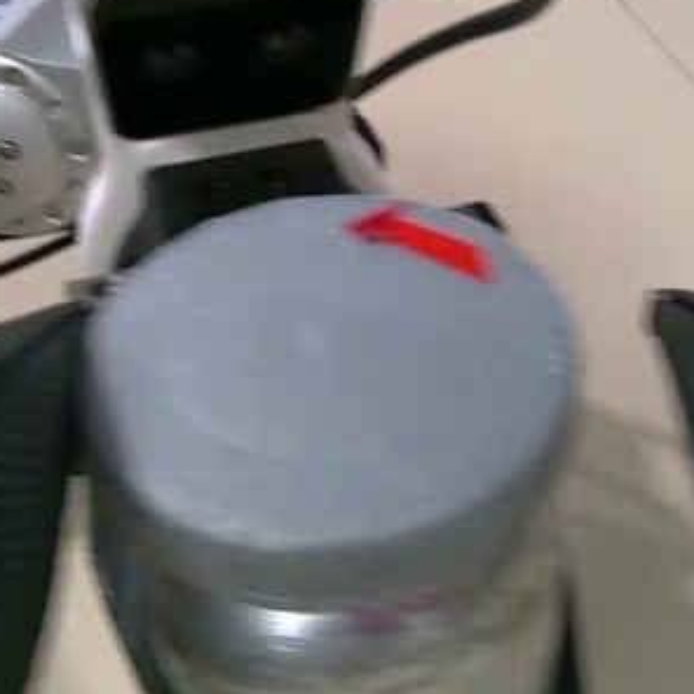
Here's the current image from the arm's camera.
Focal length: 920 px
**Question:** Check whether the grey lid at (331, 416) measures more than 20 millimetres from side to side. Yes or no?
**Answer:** Yes

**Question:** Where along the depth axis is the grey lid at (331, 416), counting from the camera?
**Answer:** 8.2 centimetres

